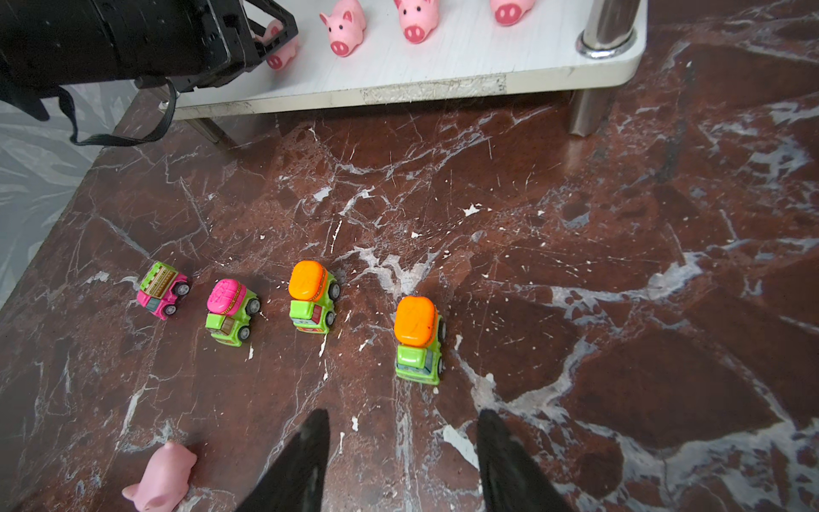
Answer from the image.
Operator: Coming at the orange-topped car at [314, 286] from the side opposite the gripper: is that from the left or right in the image?
Robot: Left
Operator: Suppose someone at the camera is told the pink-and-green car at [163, 286] is rightward of the orange-topped car at [314, 286]. Were they told the truth?
Robot: No
Operator: Of the two sideways gaps around the pink-and-green car at [163, 286], is the gap to the left border the larger one?
Robot: No
